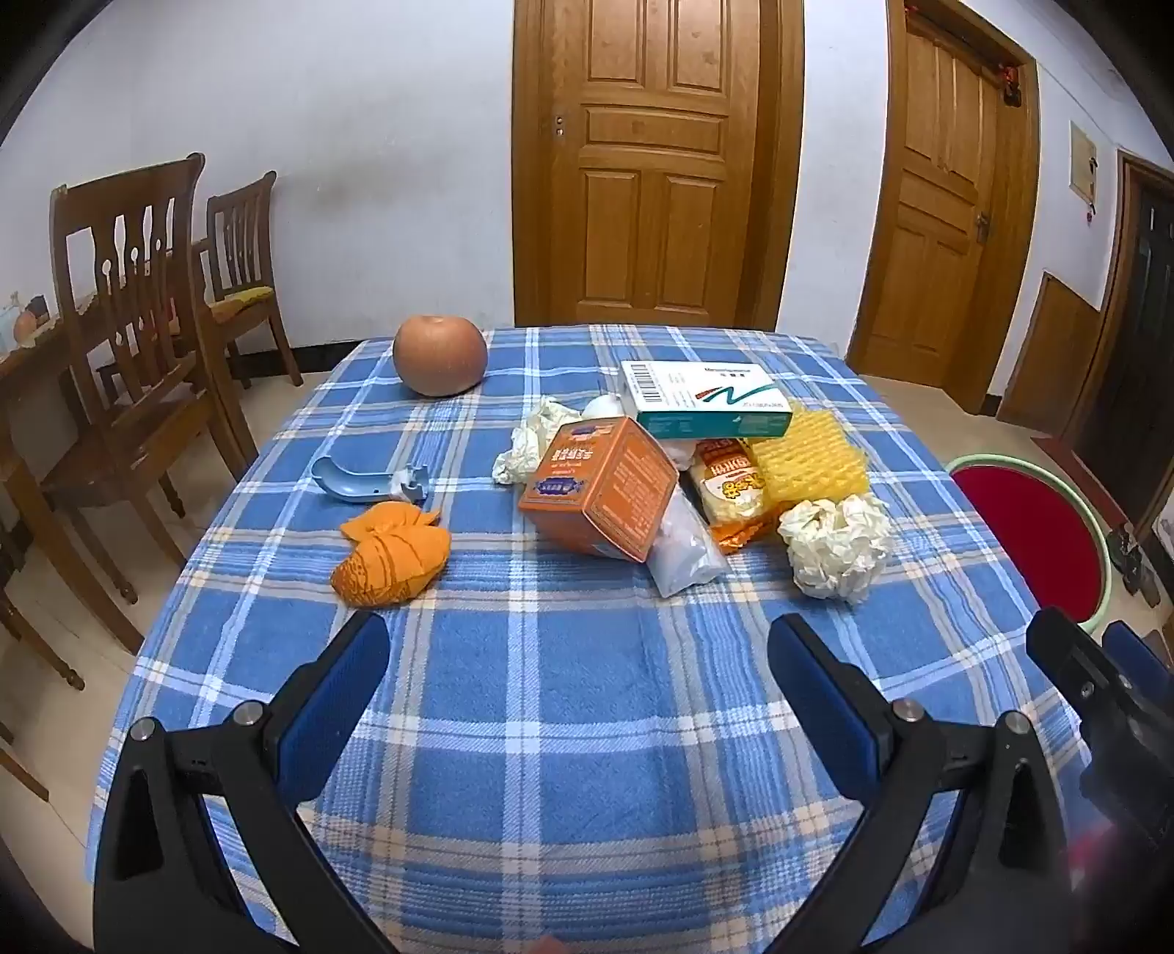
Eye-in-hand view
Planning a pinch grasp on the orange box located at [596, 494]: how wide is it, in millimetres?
about 59mm

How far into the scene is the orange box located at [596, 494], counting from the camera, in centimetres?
about 17.3cm

